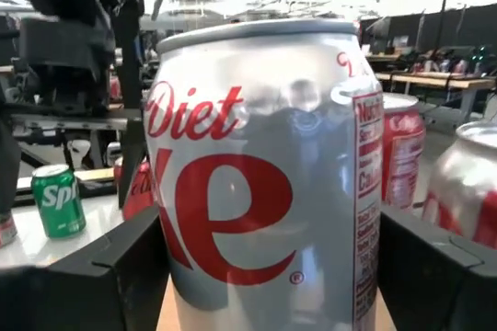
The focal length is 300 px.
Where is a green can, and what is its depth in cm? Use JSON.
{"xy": [54, 184], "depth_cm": 48.2}
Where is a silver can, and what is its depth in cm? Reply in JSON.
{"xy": [482, 192], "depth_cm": 9.8}
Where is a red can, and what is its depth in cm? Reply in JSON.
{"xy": [404, 130], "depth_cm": 16.5}
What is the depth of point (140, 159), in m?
0.27
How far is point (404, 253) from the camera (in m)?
0.08
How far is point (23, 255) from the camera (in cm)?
48.3
